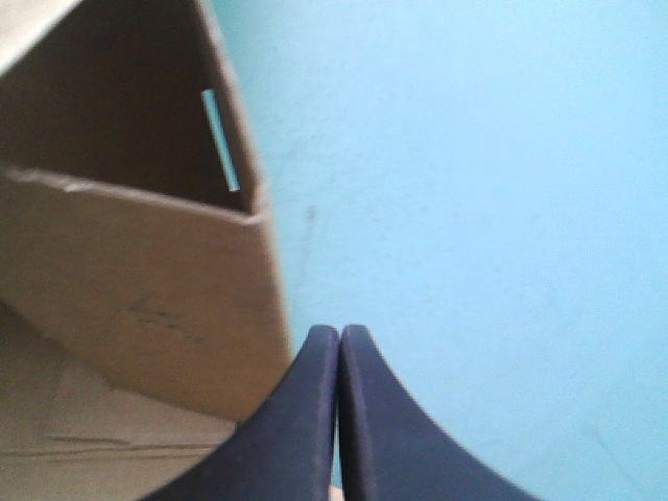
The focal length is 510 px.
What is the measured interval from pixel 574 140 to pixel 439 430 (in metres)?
0.30

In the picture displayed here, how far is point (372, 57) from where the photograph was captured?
37.6 cm

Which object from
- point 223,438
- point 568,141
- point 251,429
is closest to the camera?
point 251,429

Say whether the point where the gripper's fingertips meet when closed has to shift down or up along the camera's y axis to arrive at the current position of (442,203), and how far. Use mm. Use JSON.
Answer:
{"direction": "up", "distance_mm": 46}

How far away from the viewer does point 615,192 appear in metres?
0.32

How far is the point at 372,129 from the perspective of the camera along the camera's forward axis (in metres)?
0.34

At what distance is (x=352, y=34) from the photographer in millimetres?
389

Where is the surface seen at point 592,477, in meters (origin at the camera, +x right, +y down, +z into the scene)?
(0.119, 0.115, 0.238)

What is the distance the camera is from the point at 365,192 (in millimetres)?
319

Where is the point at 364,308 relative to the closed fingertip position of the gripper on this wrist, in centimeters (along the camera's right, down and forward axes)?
(1.6, 1.3, 15.9)

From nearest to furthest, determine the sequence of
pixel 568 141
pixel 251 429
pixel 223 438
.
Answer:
pixel 251 429 < pixel 223 438 < pixel 568 141

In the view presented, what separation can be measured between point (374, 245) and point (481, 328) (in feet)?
0.24

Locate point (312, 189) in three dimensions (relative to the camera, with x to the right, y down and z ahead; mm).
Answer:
(-13, -23, 321)

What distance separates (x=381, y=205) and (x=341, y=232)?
0.03 metres

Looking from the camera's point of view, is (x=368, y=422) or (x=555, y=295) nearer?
(x=368, y=422)

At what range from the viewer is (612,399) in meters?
0.26

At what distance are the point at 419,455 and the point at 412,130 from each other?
29.1cm

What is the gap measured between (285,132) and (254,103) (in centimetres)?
3.4

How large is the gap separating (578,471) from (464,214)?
0.468ft

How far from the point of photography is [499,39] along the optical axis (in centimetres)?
38.3

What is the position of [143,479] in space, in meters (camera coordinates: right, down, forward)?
(-0.087, 0.117, 0.241)

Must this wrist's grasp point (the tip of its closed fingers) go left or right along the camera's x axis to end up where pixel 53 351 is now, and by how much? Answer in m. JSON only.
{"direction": "left", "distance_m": 0.148}

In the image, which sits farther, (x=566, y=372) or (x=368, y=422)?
(x=566, y=372)

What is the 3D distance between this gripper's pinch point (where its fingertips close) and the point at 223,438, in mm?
154

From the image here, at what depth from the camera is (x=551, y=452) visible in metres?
0.24

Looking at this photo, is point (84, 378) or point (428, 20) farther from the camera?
point (428, 20)

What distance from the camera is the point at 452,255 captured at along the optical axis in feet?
0.97
